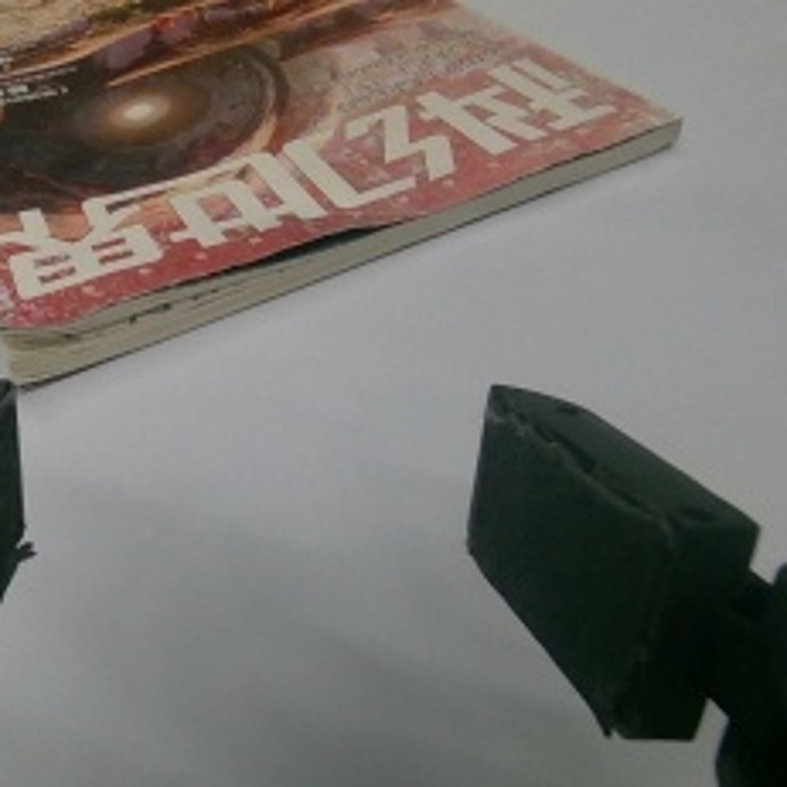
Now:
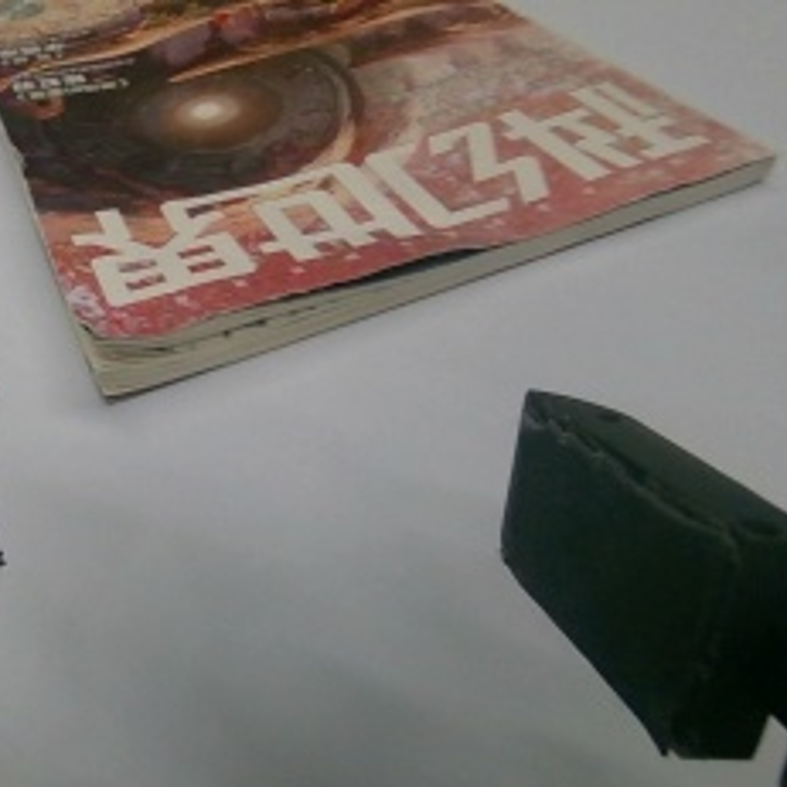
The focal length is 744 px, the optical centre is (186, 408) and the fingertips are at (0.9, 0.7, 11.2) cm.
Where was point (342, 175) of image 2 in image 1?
[258, 164]
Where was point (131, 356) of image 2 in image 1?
[39, 345]
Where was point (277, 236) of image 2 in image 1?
[188, 225]
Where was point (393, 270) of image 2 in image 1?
[293, 250]
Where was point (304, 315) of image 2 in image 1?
[209, 298]
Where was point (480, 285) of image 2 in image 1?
[388, 261]
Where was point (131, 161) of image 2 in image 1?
[59, 164]
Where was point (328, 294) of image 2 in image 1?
[228, 277]
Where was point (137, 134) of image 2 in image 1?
[70, 138]
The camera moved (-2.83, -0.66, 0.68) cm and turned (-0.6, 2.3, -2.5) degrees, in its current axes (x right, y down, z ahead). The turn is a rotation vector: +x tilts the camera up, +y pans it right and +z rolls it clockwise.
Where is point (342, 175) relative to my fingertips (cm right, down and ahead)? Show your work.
Match in image 1: (258, 164)
Lens distortion: small
Without the rotation = (258, 164) rotated by (0.6, -2.3, 2.5) degrees = (239, 159)
Parallax in x = 239 − 342 = -103 px
Pixels from centre = 239 − 186 = 53 px
Depth = (focal length × move right − pixels from centre × move ahead) / parallax = (744 × (-2.83) − 53 × 0.68) / (-103) = (-2105.52 − 36.04) / (-103) = -2141.56 / (-103) = 20.8 cm
Right of the camera = (x − centre x) × depth / focal length = (342 − 186) × 20.8 / 744 = 4.4 cm
Down from the camera = (y − centre y) × depth / focal length = (175 − 408) × 20.8 / 744 = -6.5 cm
Offset = (right, down, depth) − fingertips = (4.4, -6.5, 20.8) − (0.9, 0.7, 11.2) = (3.5, -7.2, 9.6) cm
Would the fingertips close on that exact spot? no
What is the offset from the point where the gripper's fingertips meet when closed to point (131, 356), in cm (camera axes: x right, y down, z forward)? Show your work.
Match in image 1: (39, 345)
Lens distortion: small
Without the rotation = (39, 345) rotated by (0.6, -2.3, 2.5) degrees = (11, 329)
Parallax in x = 11 − 131 = -120 px
Pixels from centre = 11 − 186 = -175 px
Depth = (focal length × move right − pixels from centre × move ahead) / parallax = (744 × (-2.83) − (-175) × 0.68) / (-120) = (-2105.52 − (-119)) / (-120) = -1986.52 / (-120) = 16.6 cm
Right of the camera = (x − centre x) × depth / focal length = (131 − 186) × 16.6 / 744 = -1.2 cm
Down from the camera = (y − centre y) × depth / focal length = (356 − 408) × 16.6 / 744 = -1.2 cm
Offset = (right, down, depth) − fingertips = (-1.2, -1.2, 16.6) − (0.9, 0.7, 11.2) = (-2.1, -1.9, 5.4) cm
Would the fingertips close on that exact spot? no
